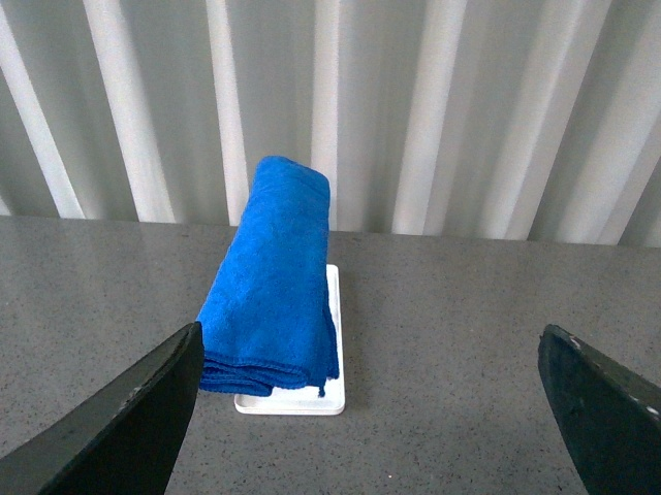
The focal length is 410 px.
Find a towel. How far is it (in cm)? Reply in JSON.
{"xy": [264, 319], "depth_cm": 31.6}
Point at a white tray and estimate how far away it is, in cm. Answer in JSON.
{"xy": [304, 401], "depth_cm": 40.7}
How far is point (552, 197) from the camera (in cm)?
72.1
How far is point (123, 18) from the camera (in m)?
0.535
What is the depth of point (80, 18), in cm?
56.4
